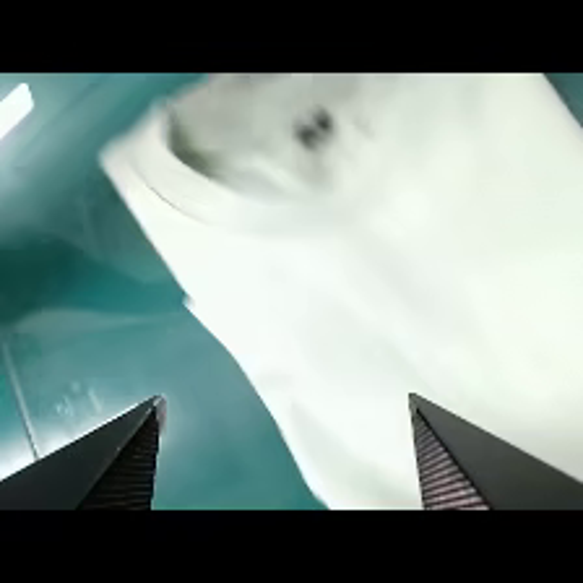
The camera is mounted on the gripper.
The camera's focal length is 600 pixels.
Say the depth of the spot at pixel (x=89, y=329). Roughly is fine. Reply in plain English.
Close to 41 centimeters.
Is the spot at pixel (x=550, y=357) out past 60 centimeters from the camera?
No.
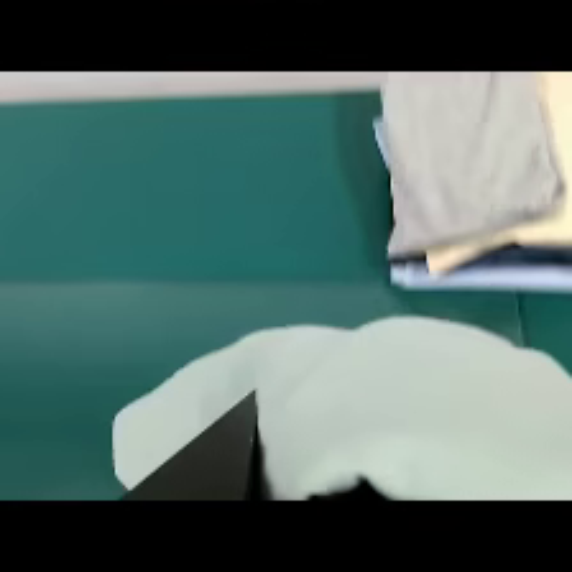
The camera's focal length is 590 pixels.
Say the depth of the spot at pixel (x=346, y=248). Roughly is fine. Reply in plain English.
Close to 67 centimeters.
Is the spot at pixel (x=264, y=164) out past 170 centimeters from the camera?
No.
